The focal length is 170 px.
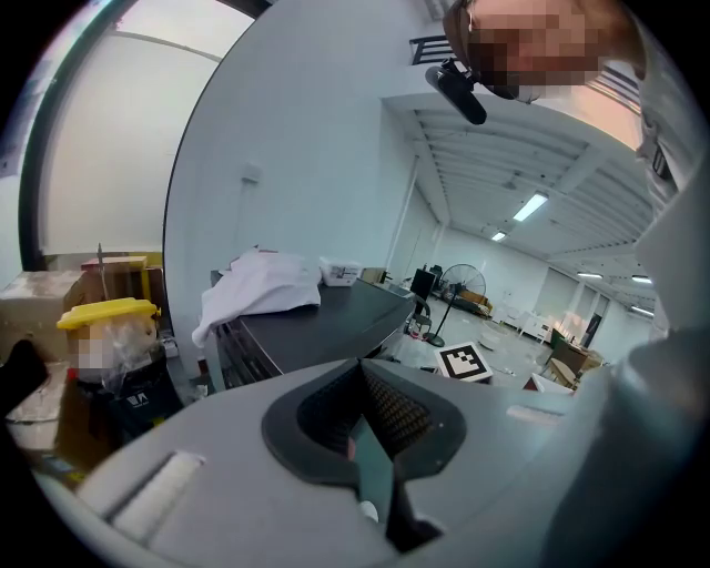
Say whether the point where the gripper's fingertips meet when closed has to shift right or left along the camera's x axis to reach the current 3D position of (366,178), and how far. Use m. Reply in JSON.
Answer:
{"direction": "right", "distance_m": 0.059}

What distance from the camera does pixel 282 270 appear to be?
37.2 centimetres

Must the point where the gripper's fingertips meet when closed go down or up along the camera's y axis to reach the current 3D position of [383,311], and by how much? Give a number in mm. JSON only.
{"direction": "down", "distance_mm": 50}

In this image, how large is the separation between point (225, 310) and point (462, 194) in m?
4.18

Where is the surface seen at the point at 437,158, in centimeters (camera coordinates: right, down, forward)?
(122.5, -188.8, 213.8)

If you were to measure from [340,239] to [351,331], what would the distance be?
115.2 centimetres

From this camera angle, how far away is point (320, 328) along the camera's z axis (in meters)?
0.33

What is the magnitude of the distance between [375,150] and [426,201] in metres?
2.72

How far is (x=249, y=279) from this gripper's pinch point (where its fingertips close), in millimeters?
338

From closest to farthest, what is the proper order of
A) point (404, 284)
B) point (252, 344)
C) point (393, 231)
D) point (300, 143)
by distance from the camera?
point (252, 344)
point (300, 143)
point (393, 231)
point (404, 284)

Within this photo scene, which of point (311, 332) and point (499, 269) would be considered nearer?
point (311, 332)

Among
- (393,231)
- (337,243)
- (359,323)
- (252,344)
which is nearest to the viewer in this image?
(252,344)

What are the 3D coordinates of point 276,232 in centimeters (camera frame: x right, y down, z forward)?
(-49.1, -27.5, 91.8)

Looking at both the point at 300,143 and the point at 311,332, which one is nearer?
the point at 311,332

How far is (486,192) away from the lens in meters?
2.48

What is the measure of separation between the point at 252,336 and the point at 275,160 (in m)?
0.92

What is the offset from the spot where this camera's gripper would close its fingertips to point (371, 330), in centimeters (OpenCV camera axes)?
(2.0, 6.9, 27.5)

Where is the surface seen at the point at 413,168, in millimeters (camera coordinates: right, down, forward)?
(762, -1564, 2050)

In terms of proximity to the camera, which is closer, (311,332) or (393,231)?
(311,332)

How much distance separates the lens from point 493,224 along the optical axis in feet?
12.69

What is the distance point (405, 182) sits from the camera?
2.03 m

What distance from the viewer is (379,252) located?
212.6 cm

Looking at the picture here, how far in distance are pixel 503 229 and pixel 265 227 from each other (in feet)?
17.53

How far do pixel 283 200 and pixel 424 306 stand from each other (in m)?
2.63

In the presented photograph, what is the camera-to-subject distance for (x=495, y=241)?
4.34 m

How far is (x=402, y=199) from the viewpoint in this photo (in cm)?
211.1

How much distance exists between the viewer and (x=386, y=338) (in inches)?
14.42
